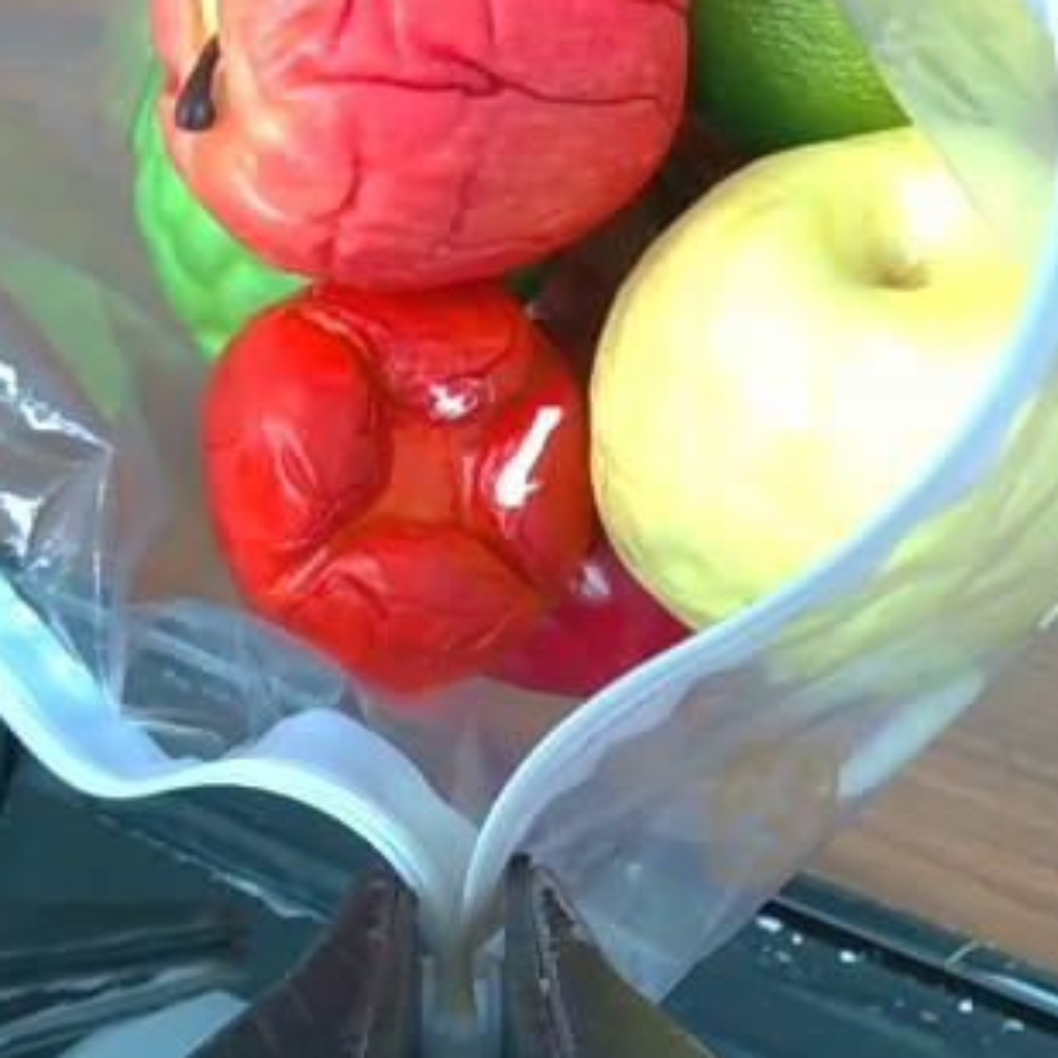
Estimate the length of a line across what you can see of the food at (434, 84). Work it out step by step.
Physical size ≈ 6.6 cm
Edge pixels: (166, 84), (685, 84)
Apparent size = 685 - 166 = 519 px
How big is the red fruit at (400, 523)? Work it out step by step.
Physical size ≈ 5.4 cm
Edge pixels: (391, 296), (408, 688)
Apparent size = sqrt((408 - 391)^2 + (688 - 296)^2) = 392 px
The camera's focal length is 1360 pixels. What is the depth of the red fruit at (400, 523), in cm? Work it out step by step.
Depth = focal length * physical size / apparent size = 1360 * 5.4 / 392 = 18.7 cm
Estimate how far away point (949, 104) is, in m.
0.165
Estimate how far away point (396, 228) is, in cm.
16.8
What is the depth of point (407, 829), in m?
0.139
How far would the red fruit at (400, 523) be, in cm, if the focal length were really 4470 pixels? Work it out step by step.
Depth = focal length * physical size / apparent size = 4470 * 5.4 / 392 = 61.6 cm
